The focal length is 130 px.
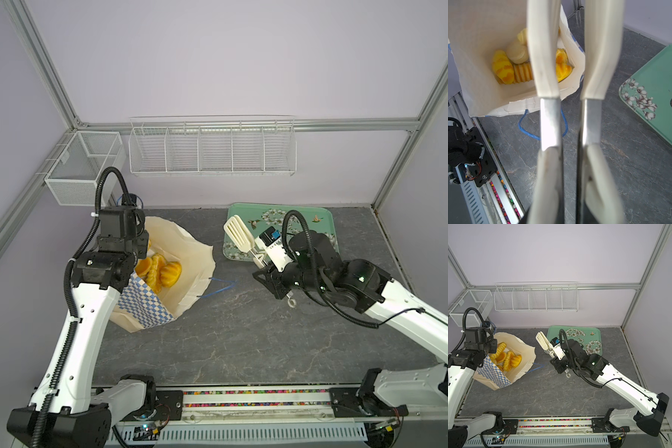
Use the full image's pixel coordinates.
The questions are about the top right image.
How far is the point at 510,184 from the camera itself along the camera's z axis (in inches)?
16.05

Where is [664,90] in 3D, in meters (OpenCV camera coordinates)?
(0.337, -0.066, 0.377)

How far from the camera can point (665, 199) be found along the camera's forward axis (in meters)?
0.29

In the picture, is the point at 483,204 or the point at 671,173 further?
the point at 483,204

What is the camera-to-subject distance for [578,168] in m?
0.07

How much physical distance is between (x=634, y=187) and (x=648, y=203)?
4.1 centimetres

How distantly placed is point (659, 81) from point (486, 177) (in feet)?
2.07

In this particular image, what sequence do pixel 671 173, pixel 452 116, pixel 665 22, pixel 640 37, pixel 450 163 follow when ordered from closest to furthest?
pixel 671 173 → pixel 450 163 → pixel 665 22 → pixel 640 37 → pixel 452 116

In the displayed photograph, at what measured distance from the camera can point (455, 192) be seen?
438 millimetres

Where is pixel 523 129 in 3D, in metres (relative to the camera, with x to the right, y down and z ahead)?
(-0.126, 0.056, 0.452)

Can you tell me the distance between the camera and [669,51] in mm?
419

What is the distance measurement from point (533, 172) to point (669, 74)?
0.53m

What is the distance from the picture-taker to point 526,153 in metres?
0.42

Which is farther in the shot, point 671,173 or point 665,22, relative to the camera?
point 665,22

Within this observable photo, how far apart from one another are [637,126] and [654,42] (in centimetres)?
34.5

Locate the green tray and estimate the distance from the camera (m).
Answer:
[669, 60], 0.409 m

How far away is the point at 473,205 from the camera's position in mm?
407

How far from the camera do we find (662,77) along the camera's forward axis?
39.4 cm
